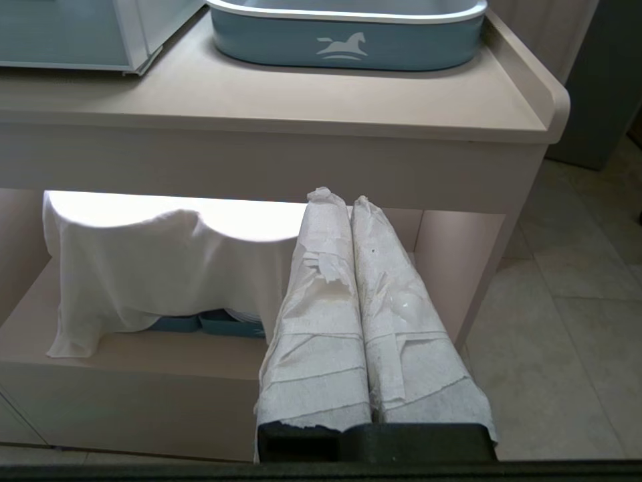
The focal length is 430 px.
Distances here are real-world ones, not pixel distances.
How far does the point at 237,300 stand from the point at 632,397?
114.3 centimetres

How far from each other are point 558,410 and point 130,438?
1.078 metres

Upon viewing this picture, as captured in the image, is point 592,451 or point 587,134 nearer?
point 592,451

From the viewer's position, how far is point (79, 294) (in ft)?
2.437

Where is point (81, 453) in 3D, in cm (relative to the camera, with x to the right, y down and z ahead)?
(-57.6, 51.2, 102.5)

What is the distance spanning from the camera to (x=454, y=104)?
0.443 metres

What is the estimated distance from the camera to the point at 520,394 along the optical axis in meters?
1.182

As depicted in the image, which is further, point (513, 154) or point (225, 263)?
point (225, 263)

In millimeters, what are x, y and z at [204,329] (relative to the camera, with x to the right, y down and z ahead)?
(-220, 167, 813)

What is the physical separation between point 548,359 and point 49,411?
1.280 metres

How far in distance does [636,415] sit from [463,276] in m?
0.933

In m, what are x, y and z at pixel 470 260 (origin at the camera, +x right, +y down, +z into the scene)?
(0.203, 0.027, 0.595)

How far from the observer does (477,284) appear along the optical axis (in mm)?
565

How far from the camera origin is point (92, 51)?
44.0cm

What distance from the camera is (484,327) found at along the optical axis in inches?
52.29

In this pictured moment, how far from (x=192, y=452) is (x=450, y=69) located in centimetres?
93.6

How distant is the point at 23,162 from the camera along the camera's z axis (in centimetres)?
47.0

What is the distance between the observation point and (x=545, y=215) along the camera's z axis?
170.2 centimetres

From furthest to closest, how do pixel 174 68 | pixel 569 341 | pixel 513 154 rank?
pixel 569 341
pixel 174 68
pixel 513 154

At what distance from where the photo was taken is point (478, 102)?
1.475 feet

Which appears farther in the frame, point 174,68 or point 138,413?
point 138,413

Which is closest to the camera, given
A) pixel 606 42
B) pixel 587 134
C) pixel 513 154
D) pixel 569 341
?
pixel 513 154

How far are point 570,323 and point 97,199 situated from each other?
1350 millimetres
